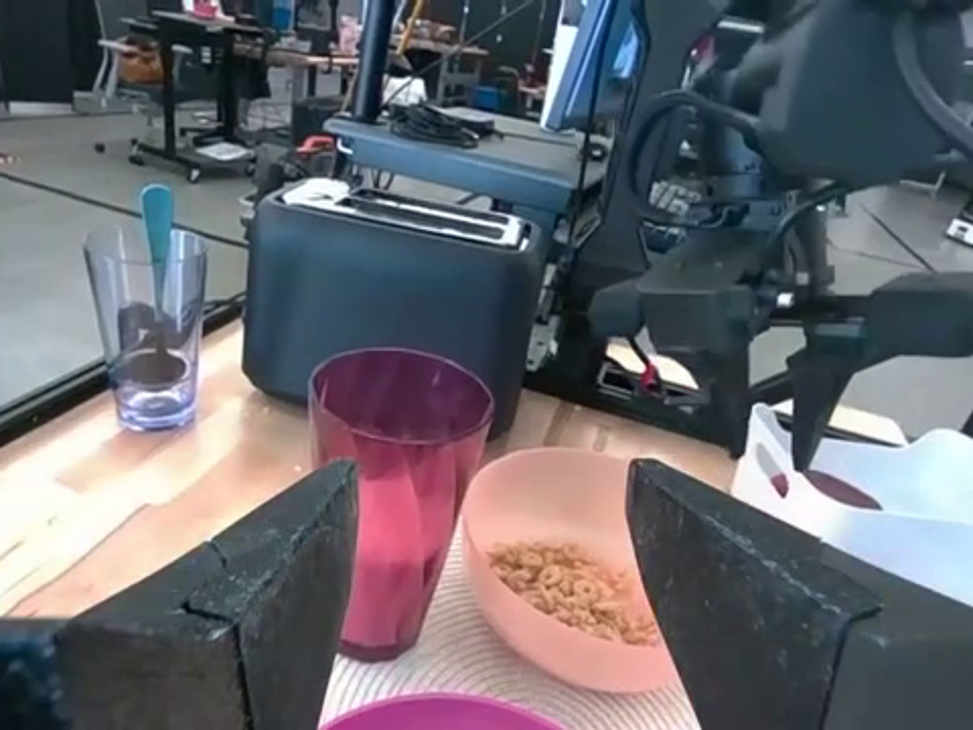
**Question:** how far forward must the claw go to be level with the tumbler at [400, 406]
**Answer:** Approximately 240 millimetres

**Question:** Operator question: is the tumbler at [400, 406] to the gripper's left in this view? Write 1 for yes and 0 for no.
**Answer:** 1

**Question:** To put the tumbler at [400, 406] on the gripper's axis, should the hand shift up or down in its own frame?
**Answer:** Down

